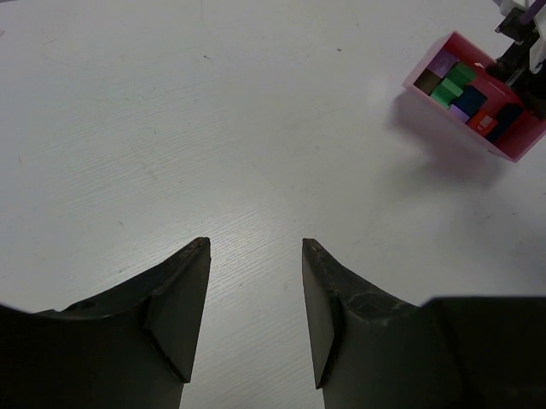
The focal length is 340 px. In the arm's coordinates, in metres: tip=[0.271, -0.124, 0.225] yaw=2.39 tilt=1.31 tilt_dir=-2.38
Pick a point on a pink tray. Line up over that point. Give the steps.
Pink tray: pixel (527, 129)
Going straight down, the gripper lands at: (219, 309)
Offset right in the image ≈ 0.362 m
Offset up in the image ≈ 0.212 m
Image right, in the arm's axes = (cos(yaw), sin(yaw)) = (cos(2.39), sin(2.39)) = (-0.731, 0.683)
Image up, in the arm's axes = (-sin(yaw), cos(yaw)) = (-0.683, -0.731)
Move = offset right · image right + offset up · image up = 0.362 · (-0.731, 0.683) + 0.212 · (-0.683, -0.731) = (-0.409, 0.092) m
Goal = tip + move = (0.271, -0.124) + (-0.409, 0.092) = (-0.138, -0.032) m
Distance to move = √((-0.409)² + 0.092²) = 0.419 m
Already lined up (within 0.02 m)? 0.419 ≥ 0.02, so no
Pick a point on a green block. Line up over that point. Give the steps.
Green block: pixel (461, 74)
Going straight down, the gripper lands at: (219, 309)
Offset right in the image ≈ 0.285 m
Offset up in the image ≈ 0.285 m
Image right, in the arm's axes = (cos(yaw), sin(yaw)) = (cos(2.39), sin(2.39)) = (-0.731, 0.683)
Image up, in the arm's axes = (-sin(yaw), cos(yaw)) = (-0.683, -0.731)
Move = offset right · image right + offset up · image up = 0.285 · (-0.731, 0.683) + 0.285 · (-0.683, -0.731) = (-0.403, -0.014) m
Goal = tip + move = (0.271, -0.124) + (-0.403, -0.014) = (-0.132, -0.138) m
Distance to move = √((-0.403)² + (-0.014)²) = 0.403 m
Already lined up (within 0.02 m)? 0.403 ≥ 0.02, so no
